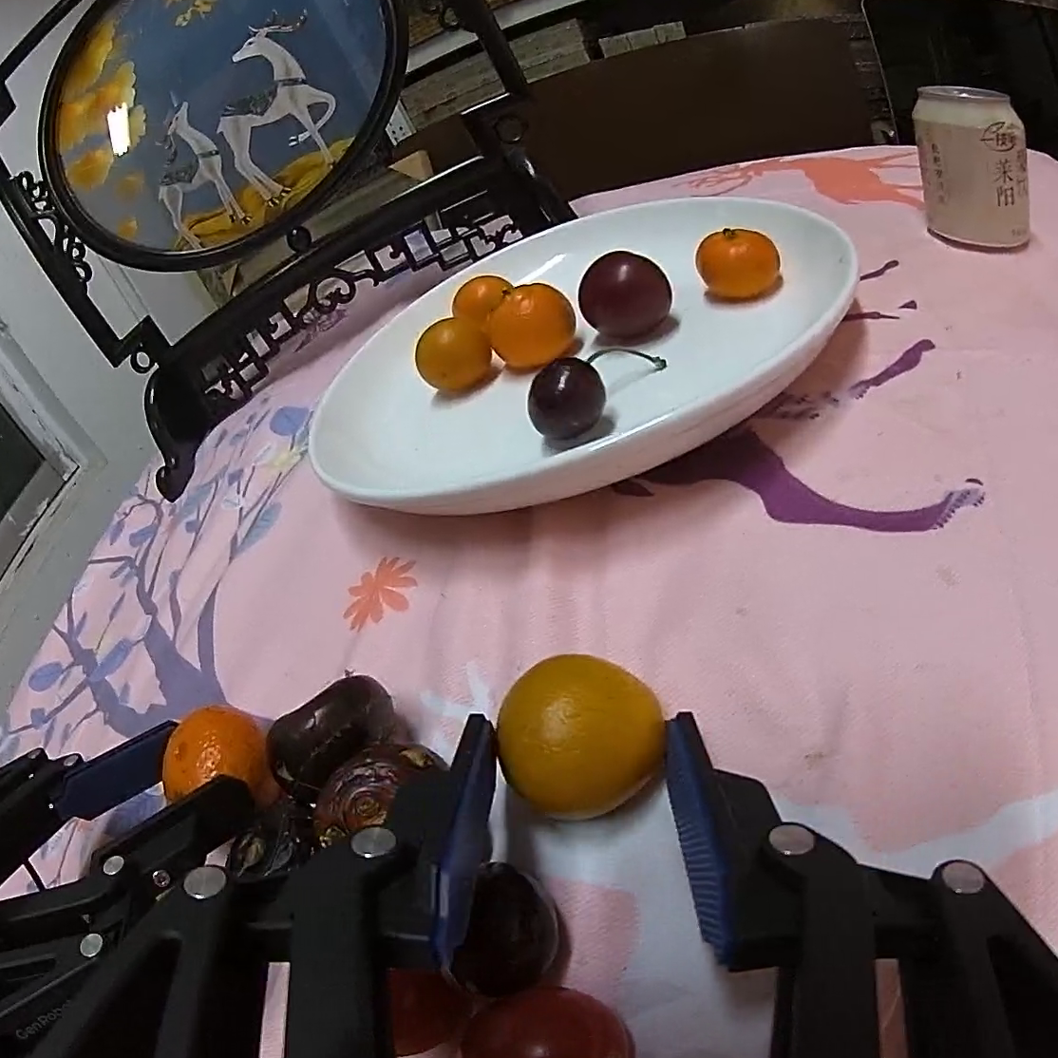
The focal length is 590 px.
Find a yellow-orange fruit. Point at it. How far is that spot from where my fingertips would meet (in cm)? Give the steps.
Where the fingertips would meet: pixel (589, 744), depth ≈ 12.9 cm
Yellow-orange fruit: pixel (580, 734), depth ≈ 11.4 cm
Ahead = object depth - fingertip depth = 11.4 - 12.9 = -1.5 cm
Right of the fingertips ≈ -0.2 cm
Down from the fingertips ≈ -0.6 cm
Straight-line distance = sqrt(ahead^2 + right^2 + down^2) = sqrt((-1.5)^2 + (-0.2)^2 + (-0.6)^2) = 1.6 cm
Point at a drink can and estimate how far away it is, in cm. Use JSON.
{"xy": [972, 168], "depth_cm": 18.9}
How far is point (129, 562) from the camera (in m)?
0.36
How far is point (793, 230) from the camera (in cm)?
23.1
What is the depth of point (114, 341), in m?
0.35
